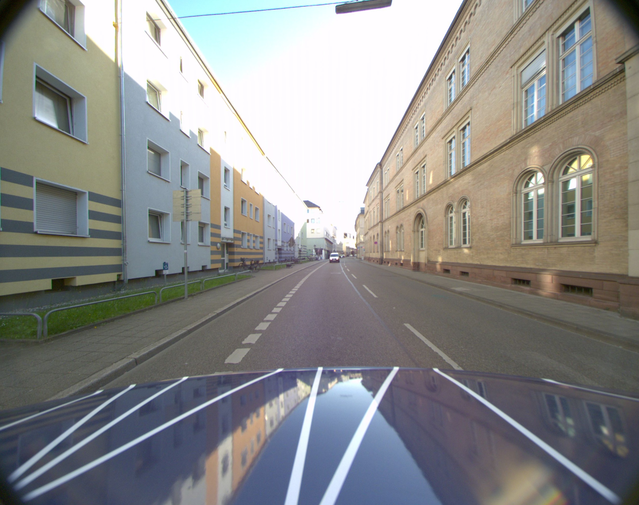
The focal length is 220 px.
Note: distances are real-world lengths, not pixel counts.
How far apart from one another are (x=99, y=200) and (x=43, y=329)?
16.0 ft

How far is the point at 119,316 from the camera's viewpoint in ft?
17.6

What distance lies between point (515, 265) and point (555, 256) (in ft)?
5.32

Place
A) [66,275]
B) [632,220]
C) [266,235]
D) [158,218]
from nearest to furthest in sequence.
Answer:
1. [632,220]
2. [66,275]
3. [158,218]
4. [266,235]

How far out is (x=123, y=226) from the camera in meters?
7.86

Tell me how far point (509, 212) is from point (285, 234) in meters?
27.1

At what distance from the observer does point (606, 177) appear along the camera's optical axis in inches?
227

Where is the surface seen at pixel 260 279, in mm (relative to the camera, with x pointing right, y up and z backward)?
(-3739, -1482, -13937)

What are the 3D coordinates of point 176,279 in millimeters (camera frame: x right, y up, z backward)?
(-6961, -1159, -10825)

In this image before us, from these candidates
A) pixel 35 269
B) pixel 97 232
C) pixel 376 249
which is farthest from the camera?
pixel 376 249

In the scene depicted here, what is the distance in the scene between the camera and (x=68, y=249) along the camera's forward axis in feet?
20.4

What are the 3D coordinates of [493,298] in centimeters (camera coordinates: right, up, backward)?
(620, -155, -806)

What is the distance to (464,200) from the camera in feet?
39.2

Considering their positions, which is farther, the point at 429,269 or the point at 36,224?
the point at 429,269

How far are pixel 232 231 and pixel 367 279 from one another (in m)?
10.4

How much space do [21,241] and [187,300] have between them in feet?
12.6

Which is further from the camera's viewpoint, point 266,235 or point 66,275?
point 266,235

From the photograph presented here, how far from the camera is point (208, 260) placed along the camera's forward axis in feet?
43.6

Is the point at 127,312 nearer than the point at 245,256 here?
Yes

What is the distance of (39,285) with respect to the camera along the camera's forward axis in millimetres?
5539

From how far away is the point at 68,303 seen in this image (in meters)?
6.31

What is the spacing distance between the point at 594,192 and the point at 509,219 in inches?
117

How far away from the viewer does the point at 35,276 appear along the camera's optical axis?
5.47 meters
